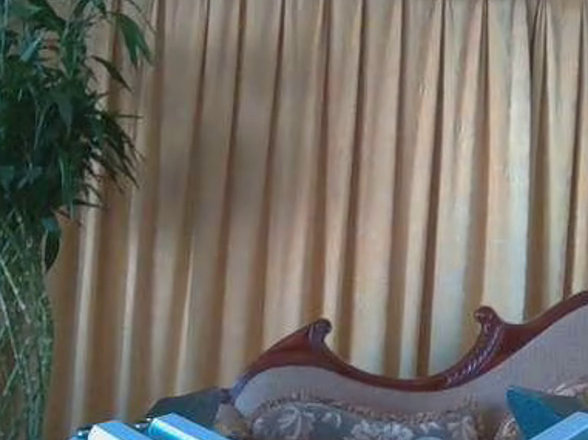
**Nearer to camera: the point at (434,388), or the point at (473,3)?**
The point at (434,388)

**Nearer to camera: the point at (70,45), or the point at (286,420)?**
The point at (286,420)

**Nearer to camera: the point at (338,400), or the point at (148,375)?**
The point at (338,400)

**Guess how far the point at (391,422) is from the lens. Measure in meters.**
1.79 meters

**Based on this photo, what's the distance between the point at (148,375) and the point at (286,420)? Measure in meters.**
1.08 meters

